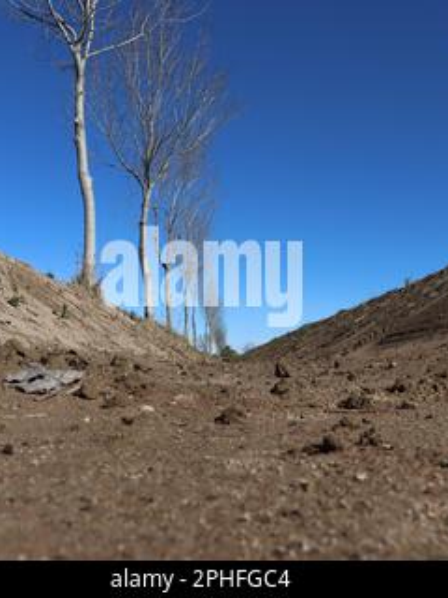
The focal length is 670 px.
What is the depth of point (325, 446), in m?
3.961
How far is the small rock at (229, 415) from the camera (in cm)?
514.1
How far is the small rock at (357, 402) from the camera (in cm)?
590.6
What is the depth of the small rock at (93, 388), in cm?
582.4
